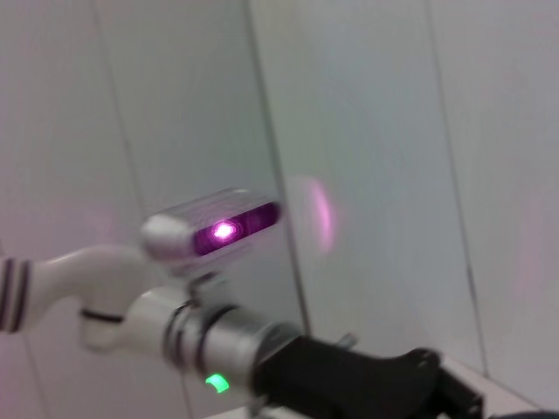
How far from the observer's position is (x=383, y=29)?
710 millimetres

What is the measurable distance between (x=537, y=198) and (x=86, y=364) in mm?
1173

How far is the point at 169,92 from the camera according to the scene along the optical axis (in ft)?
4.407

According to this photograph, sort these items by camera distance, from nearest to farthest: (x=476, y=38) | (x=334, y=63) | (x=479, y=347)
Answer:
1. (x=476, y=38)
2. (x=479, y=347)
3. (x=334, y=63)

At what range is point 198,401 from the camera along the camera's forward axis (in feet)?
4.632

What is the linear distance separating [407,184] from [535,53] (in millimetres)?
295

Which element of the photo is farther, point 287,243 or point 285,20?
point 287,243

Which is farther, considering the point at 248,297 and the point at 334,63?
the point at 248,297

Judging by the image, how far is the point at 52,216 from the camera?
4.228ft

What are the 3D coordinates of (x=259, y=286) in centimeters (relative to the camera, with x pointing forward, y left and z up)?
(141.5, 6.8, -20.2)

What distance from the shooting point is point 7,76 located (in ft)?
4.143

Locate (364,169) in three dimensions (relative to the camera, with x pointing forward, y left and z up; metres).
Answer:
(0.873, -0.131, 0.069)

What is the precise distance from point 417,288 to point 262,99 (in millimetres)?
764

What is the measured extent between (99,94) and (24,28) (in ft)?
0.743

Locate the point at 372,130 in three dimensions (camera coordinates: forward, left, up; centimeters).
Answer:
(81.2, -13.4, 12.5)

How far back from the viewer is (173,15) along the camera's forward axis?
1342 mm

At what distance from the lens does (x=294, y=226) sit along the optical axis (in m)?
1.388

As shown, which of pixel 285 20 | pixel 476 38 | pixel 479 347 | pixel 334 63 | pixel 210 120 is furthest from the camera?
pixel 210 120

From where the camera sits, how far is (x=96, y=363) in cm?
134.1

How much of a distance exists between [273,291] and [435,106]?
880 mm

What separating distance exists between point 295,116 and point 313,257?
347mm

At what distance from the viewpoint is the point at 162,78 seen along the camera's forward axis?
1.339 m
